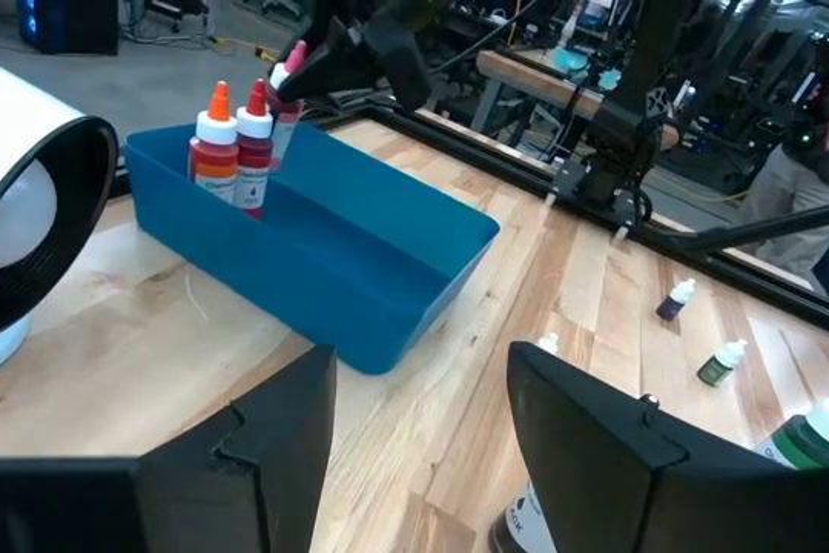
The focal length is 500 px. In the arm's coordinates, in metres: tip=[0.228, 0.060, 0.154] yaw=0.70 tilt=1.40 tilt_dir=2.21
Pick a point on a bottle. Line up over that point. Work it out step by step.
Bottle: pixel (287, 125)
Where the gripper would land: below the picture
Error right in the picture ≈ -0.076 m
Error up in the picture ≈ 0.331 m
Picture right, in the arm's axes = (cos(yaw), sin(yaw)) = (cos(0.70), sin(0.70)) = (0.765, 0.644)
Picture up, in the arm's axes = (-sin(yaw), cos(yaw)) = (-0.644, 0.765)
Move = error right * picture right + error up * picture up = -0.076 * (0.765, 0.644) + 0.331 * (-0.644, 0.765) = (-0.271, 0.204) m
Goal = tip + move = (0.228, 0.060) + (-0.271, 0.204) = (-0.043, 0.264) m
Length of the move = sqrt((-0.271)^2 + 0.204^2) = 0.339 m
Already lined up (within 0.02 m)? 0.339 >= 0.02, so no
